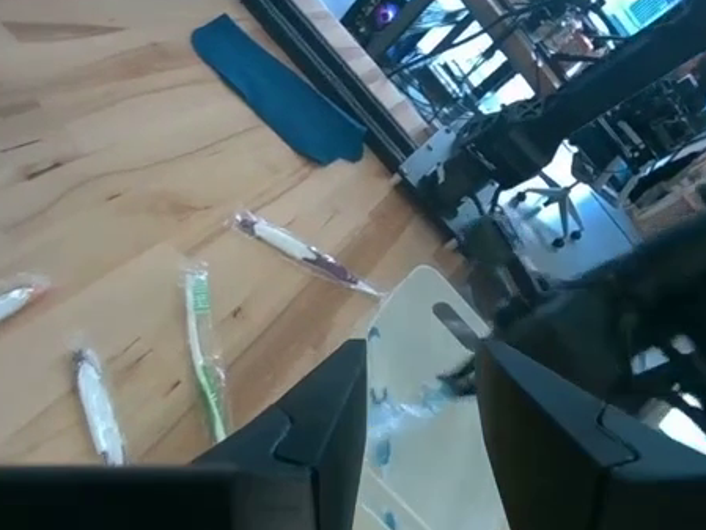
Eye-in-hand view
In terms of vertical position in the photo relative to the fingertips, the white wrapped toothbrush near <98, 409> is further down.
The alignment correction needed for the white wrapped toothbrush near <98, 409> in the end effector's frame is 7 inches to the left and 4 inches down.
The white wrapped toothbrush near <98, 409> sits 10 inches from the gripper's fingertips.
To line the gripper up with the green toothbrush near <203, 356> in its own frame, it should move 5 inches to the left and 5 inches down.
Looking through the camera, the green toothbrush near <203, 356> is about 13 inches away.
